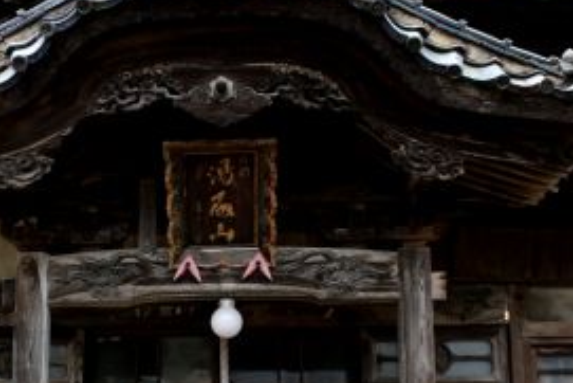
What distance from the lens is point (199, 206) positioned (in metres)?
7.27

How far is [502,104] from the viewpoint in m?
6.83

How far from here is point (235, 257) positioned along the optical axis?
7.18 meters

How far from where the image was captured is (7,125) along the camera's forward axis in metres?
6.84

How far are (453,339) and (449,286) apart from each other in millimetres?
490

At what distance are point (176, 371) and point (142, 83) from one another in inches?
130

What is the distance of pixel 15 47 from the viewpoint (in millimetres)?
6637

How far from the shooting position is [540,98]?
6.78 metres

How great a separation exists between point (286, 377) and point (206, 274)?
2466mm

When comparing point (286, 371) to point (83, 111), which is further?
point (286, 371)

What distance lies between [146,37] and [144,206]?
1275 mm

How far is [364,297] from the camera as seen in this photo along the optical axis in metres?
7.29

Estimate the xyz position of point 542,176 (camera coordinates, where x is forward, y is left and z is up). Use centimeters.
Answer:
(725, -178, 9)

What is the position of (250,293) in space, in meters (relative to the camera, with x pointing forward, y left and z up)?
(7.18, 0.26, -0.72)

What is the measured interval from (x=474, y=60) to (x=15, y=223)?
3435 millimetres

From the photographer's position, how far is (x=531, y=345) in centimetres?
938

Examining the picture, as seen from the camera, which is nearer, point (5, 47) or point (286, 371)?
point (5, 47)

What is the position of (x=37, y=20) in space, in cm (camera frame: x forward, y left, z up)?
(691, 169, 115)

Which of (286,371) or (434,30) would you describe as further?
(286,371)

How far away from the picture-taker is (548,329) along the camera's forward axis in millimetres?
9404

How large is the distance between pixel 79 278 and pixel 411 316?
7.96 ft
